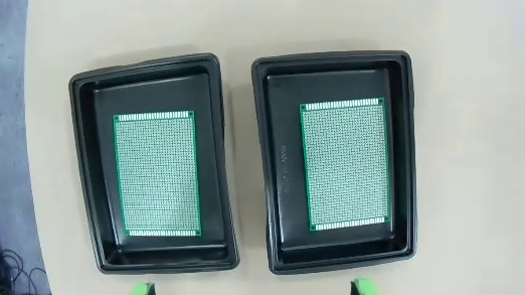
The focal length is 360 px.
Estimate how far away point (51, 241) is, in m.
0.355
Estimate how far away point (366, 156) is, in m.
0.325
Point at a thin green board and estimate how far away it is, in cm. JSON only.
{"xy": [156, 151], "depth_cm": 32.9}
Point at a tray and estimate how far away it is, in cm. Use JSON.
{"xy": [317, 233], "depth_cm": 34.1}
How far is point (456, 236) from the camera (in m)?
0.340
